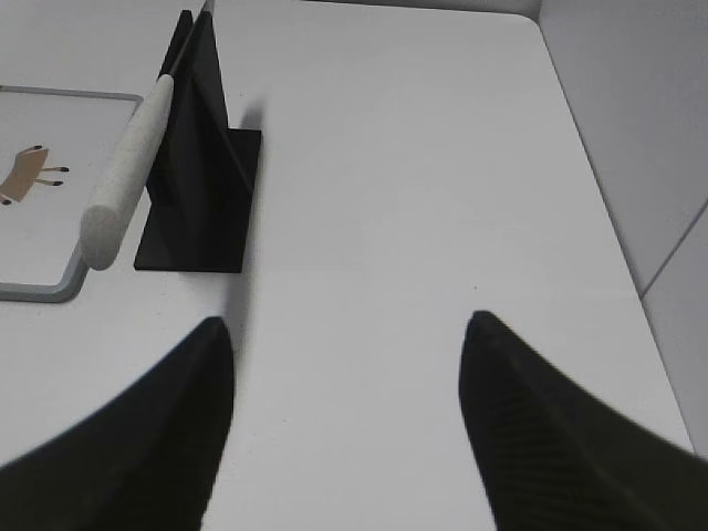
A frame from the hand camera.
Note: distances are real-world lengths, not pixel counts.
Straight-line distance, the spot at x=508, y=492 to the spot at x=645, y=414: 321 millimeters.
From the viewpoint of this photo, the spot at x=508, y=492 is 95 millimeters away.
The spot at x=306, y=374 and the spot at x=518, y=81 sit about 390 millimeters from each other.
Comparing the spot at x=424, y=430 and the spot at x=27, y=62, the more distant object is the spot at x=27, y=62.
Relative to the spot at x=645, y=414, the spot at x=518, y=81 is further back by 212 millimeters.
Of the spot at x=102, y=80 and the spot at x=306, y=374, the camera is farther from the spot at x=102, y=80.
